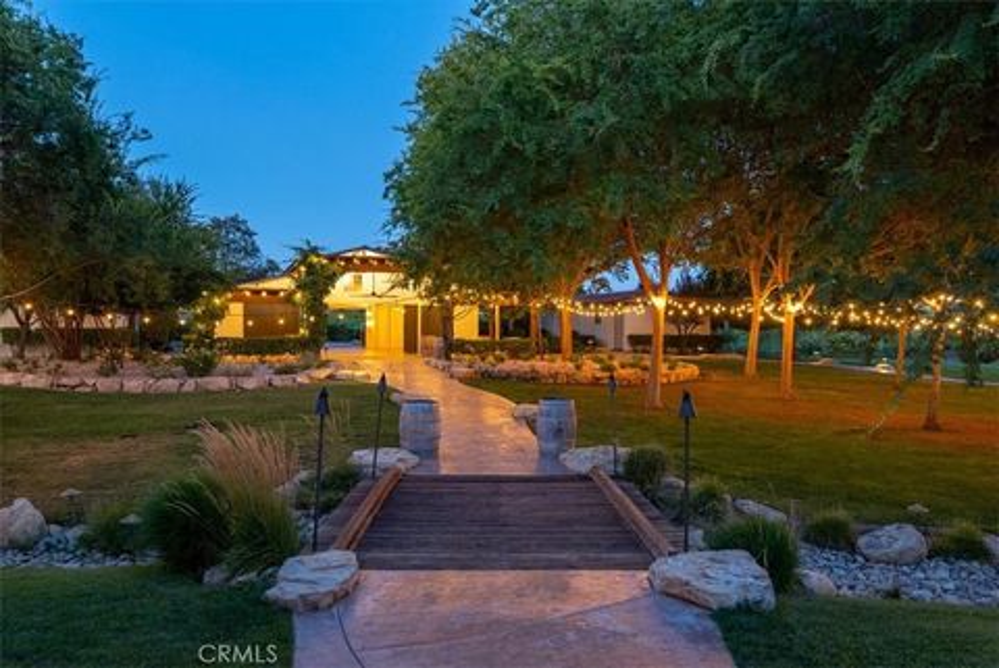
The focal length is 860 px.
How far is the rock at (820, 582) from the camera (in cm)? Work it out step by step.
Edge pixels: (798, 579), (835, 585)
Real size: about 28.8 cm
Apparent size = sqrt((835 - 798)^2 + (585 - 579)^2) = 37 px
Depth = focal length * real size / apparent size = 860 * 28.8 / 37 = 669.4 cm
